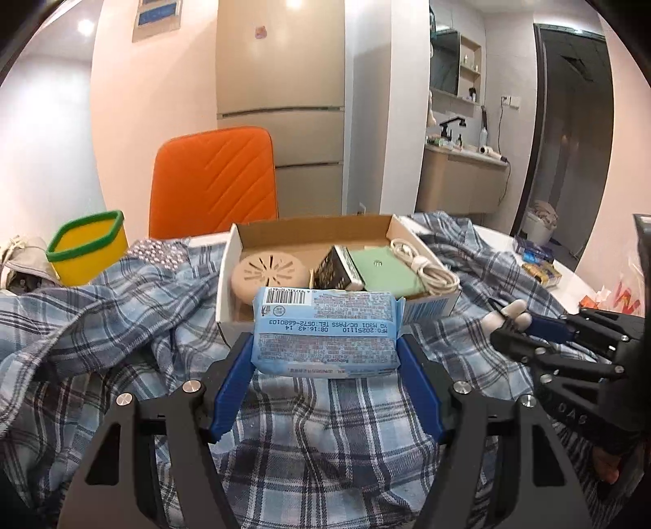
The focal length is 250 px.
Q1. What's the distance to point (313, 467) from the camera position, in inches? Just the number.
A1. 5.0

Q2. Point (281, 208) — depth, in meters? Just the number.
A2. 1.053

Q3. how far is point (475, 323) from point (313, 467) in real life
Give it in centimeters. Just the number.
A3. 21.0

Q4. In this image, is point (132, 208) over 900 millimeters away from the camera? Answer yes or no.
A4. yes

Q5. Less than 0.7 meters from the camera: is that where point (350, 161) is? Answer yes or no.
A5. no

